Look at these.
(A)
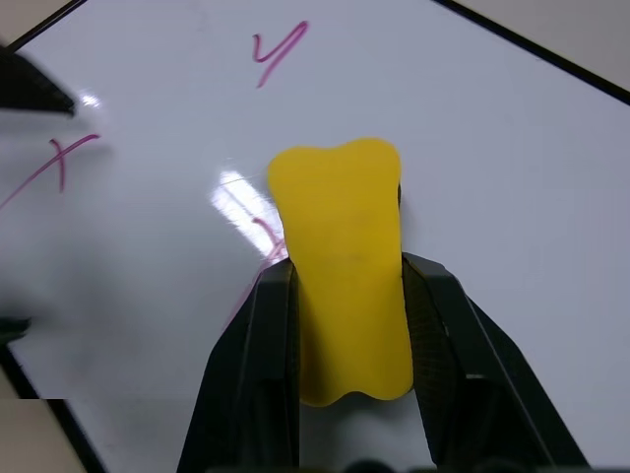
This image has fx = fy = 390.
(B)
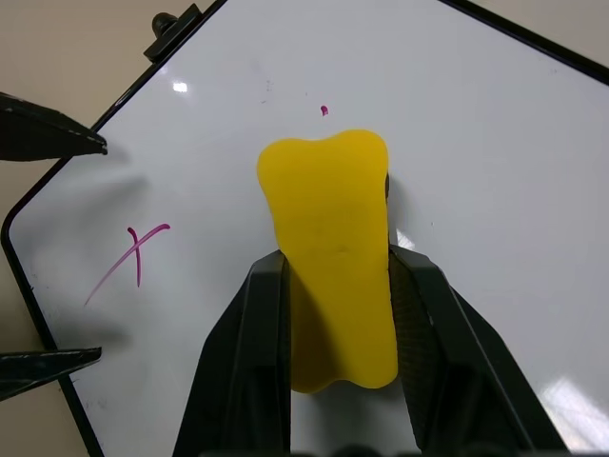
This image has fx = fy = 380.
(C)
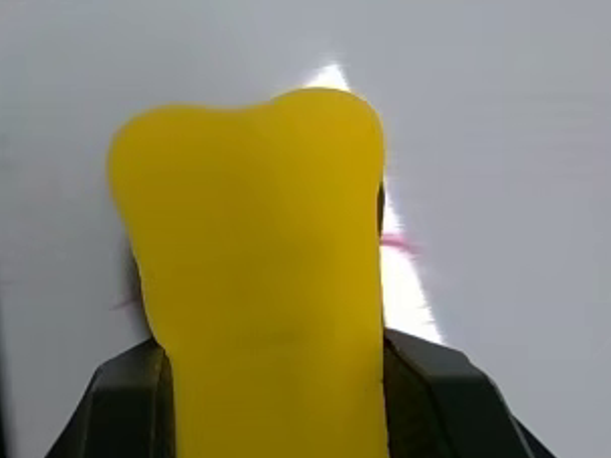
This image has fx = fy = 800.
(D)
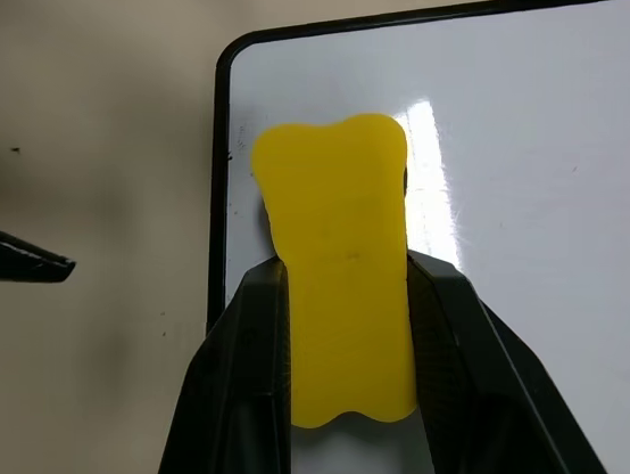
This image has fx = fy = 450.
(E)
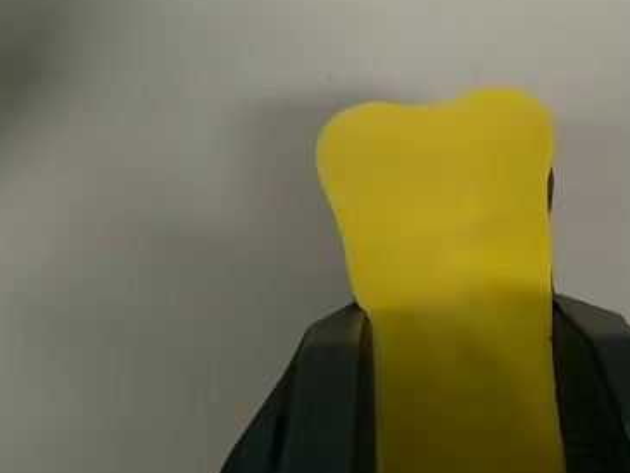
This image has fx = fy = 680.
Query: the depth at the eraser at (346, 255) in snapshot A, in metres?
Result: 0.095 metres
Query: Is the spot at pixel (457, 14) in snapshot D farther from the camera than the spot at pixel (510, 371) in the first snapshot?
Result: Yes
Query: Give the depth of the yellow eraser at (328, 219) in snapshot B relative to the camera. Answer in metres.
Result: 0.094 metres
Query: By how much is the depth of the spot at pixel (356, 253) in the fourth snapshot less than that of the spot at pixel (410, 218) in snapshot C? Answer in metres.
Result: 0.035 metres
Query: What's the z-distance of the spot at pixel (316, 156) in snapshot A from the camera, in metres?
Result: 0.105 metres
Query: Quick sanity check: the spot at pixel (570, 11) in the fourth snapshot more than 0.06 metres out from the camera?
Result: Yes
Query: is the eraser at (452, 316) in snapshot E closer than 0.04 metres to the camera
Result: No
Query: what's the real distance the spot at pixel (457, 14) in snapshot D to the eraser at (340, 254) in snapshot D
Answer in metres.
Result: 0.090 metres
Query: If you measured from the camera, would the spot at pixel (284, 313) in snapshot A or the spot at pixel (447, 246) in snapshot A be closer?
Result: The spot at pixel (284, 313) in snapshot A
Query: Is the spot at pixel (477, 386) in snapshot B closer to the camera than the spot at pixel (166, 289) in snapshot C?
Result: Yes
